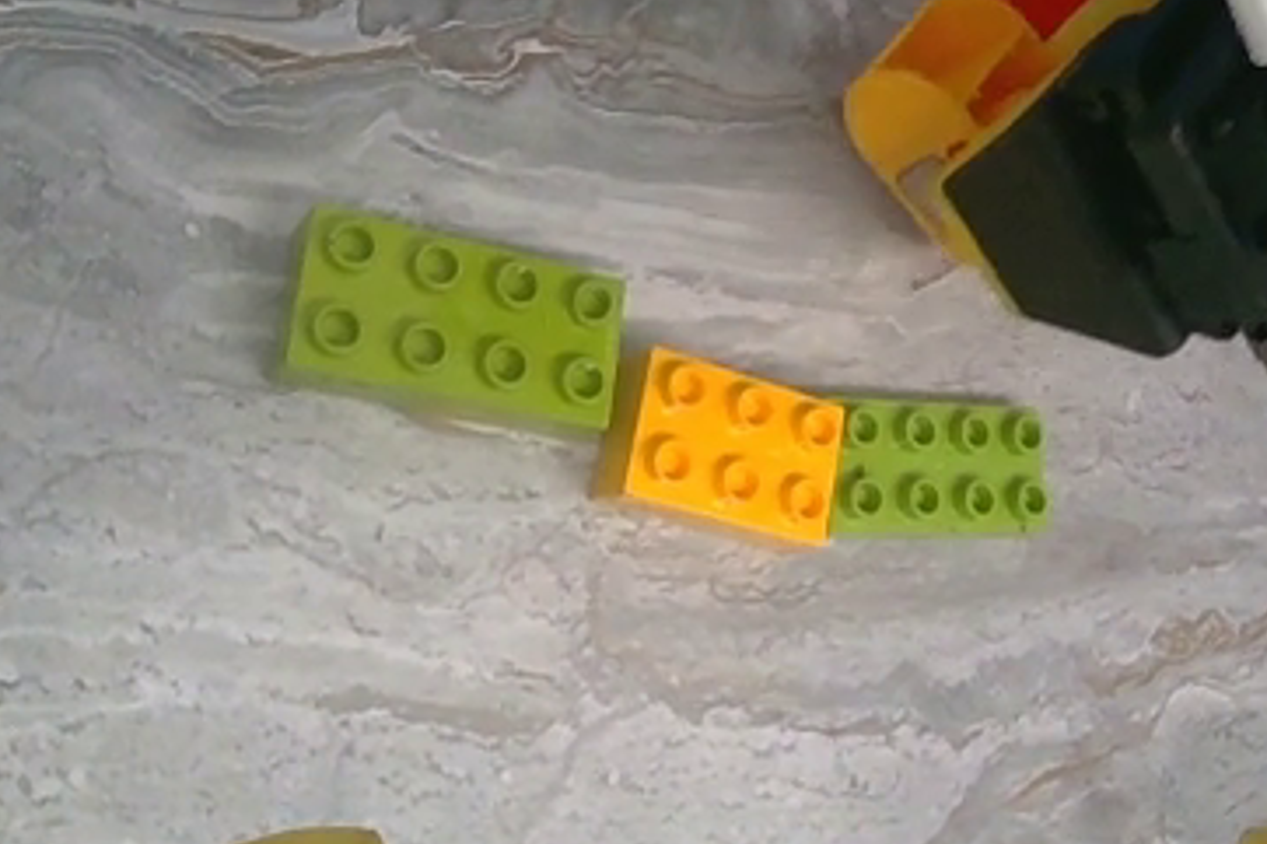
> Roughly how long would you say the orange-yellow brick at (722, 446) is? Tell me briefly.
2.0 inches end to end.
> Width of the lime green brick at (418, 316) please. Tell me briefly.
Somewhere near 1.3 inches.
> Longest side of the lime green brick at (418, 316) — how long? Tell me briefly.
Roughly 2.5 inches.
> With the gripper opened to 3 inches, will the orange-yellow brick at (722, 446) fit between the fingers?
Yes.
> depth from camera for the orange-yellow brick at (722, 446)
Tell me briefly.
The orange-yellow brick at (722, 446) sits about 11.3 inches away.
